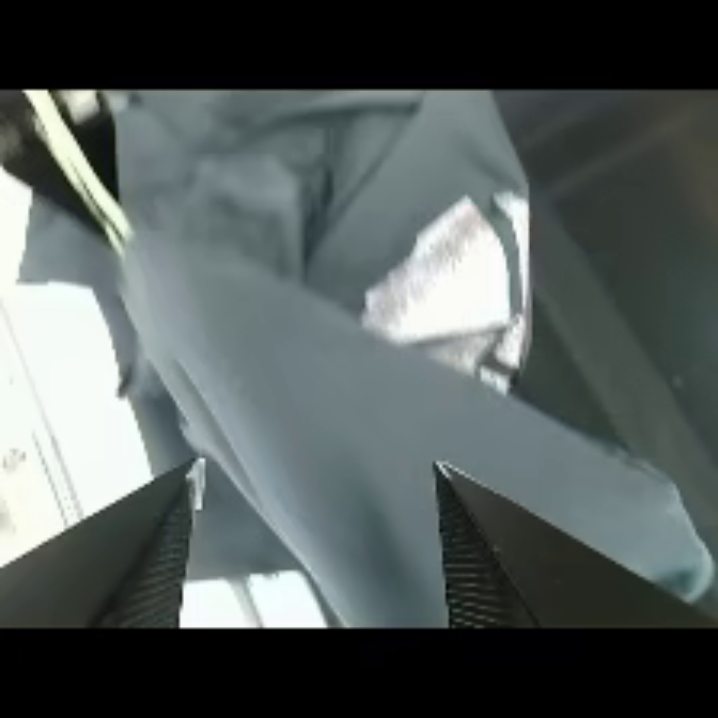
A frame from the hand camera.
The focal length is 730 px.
**Say the depth of pixel x=620, y=331. No need to be exact.**
16 inches

**Of pixel x=97, y=437 and pixel x=610, y=200, which sits deeper in the scene?**
Pixel x=97, y=437

**the camera and pixel x=495, y=245 more than 40 inches apart? Yes or no?**
No

**Could you estimate how far pixel x=524, y=347 is from the camera? No need to be exact.**
17 inches

